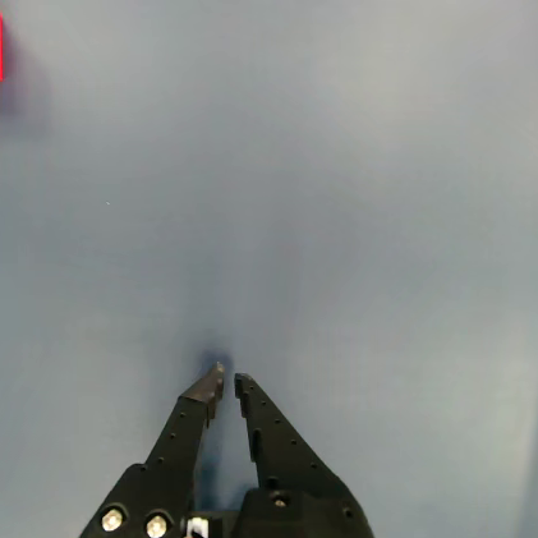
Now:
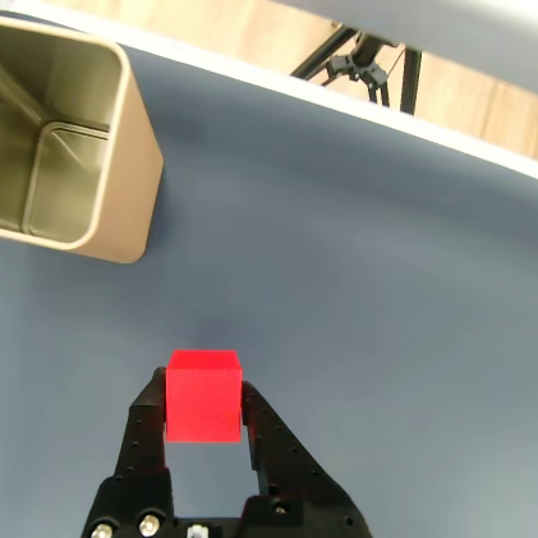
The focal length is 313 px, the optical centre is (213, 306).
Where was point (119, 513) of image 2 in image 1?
on the gripper
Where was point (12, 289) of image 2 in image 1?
out of view
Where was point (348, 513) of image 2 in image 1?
on the gripper
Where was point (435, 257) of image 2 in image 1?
out of view
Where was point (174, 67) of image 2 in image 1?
out of view
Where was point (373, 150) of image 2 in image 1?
out of view
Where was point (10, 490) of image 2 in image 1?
out of view
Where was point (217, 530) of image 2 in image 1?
on the gripper
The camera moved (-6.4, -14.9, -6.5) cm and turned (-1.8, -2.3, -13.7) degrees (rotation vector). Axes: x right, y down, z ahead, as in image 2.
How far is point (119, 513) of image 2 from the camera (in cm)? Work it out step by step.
Match in image 1: it moves with the camera, so can't triangulate
Depth by eye ≈ 8.2 cm
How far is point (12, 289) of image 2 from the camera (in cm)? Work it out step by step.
Match in image 1: out of view, so can't triangulate
Depth by eye ≈ 18.9 cm
